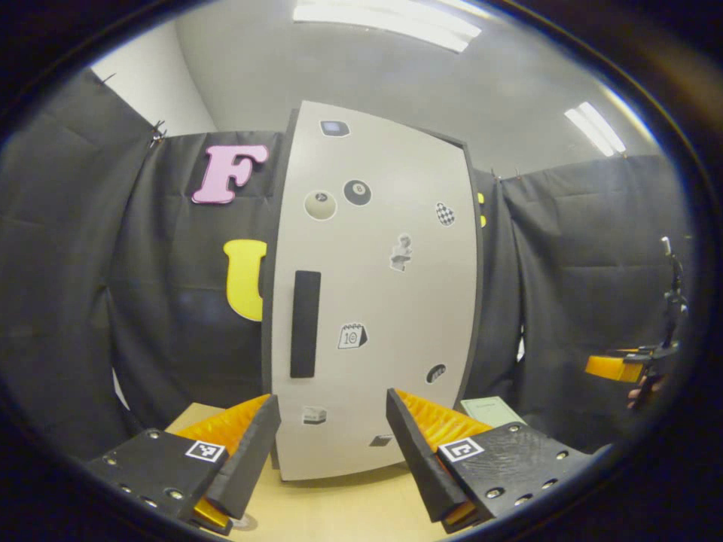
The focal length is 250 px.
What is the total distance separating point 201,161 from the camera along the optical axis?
796 mm

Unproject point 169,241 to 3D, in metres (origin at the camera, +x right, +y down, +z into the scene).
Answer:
(-0.774, -0.145, 0.740)

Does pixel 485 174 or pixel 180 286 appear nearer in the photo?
pixel 180 286

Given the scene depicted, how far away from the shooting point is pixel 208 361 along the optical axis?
2.549 feet

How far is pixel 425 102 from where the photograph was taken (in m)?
1.501

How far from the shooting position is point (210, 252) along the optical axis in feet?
2.607

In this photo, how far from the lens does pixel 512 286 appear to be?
1.062 m

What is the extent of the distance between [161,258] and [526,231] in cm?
175.9

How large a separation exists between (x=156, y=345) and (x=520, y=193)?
6.738ft

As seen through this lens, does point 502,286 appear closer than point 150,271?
No

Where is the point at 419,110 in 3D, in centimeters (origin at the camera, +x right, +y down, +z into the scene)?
(56.0, -158.8, 161.9)

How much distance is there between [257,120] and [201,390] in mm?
2874

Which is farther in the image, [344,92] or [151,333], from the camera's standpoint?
[344,92]

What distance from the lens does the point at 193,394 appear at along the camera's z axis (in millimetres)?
732

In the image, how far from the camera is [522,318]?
100.5 cm

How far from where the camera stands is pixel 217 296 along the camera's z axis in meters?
0.813

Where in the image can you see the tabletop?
(341,513)

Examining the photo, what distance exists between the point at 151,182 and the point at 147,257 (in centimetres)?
40.7
